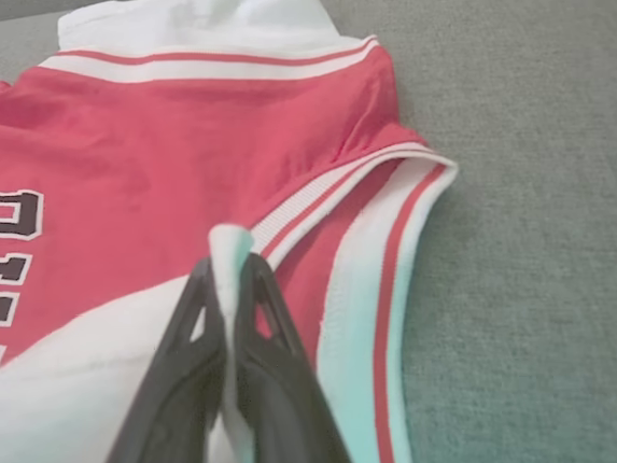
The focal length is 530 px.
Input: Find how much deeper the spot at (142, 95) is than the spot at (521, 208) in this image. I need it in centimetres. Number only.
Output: 3.3
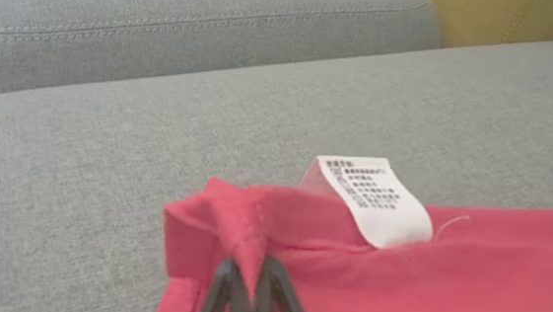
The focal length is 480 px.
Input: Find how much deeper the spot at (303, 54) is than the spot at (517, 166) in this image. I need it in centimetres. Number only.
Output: 24.9
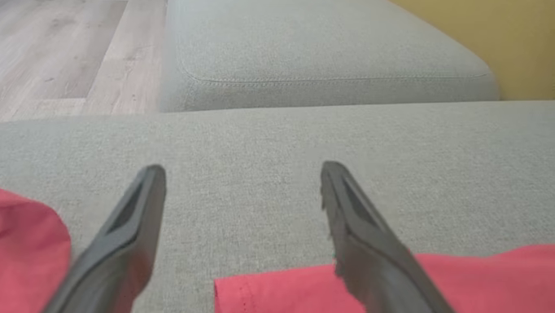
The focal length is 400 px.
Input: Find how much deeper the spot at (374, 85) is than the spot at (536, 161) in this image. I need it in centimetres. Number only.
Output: 26.2
